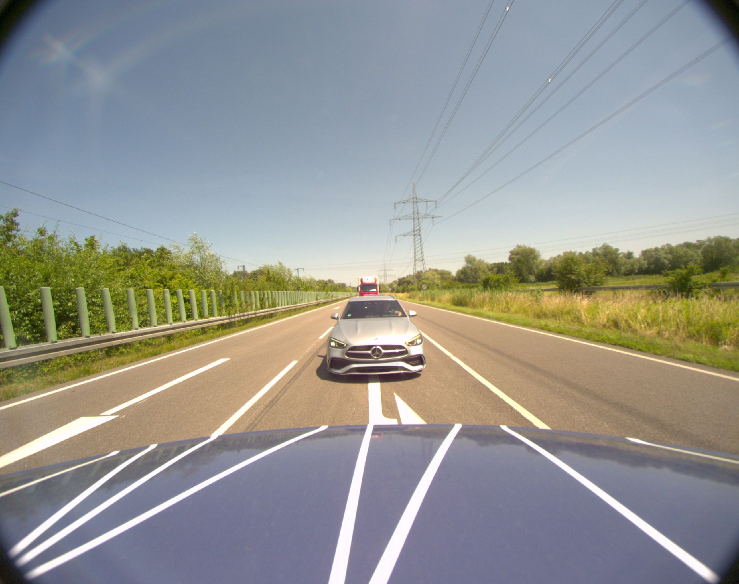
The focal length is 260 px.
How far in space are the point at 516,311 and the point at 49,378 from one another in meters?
17.3

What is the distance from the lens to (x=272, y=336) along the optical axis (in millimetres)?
10897

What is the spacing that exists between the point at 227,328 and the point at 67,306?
5.65 m

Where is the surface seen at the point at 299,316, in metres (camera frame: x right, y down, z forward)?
(-5.34, 1.64, 19.33)

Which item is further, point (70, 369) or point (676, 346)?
point (676, 346)

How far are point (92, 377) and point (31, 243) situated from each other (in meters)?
5.62

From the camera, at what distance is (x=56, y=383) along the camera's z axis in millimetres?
5263

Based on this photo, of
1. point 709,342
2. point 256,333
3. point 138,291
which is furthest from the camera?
point 256,333

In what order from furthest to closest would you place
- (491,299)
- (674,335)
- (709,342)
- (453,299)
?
(453,299), (491,299), (674,335), (709,342)

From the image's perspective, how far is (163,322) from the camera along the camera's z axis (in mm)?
10961

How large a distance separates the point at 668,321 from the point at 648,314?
0.78 meters

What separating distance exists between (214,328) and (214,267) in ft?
22.7

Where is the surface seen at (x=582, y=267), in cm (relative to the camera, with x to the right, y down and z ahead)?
(1687, -214, 2065)

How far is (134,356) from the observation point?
25.1 feet

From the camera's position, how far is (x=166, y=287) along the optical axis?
13.0 meters

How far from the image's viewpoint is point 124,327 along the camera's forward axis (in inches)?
325

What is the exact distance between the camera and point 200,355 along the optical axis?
25.3 feet

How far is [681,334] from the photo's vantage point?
7167 millimetres

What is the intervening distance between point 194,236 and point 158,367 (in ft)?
37.7

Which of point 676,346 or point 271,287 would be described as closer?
point 676,346

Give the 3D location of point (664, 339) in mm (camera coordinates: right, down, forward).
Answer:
(8082, 1236, 7149)

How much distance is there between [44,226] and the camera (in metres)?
6.97

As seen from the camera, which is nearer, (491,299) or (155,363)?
(155,363)
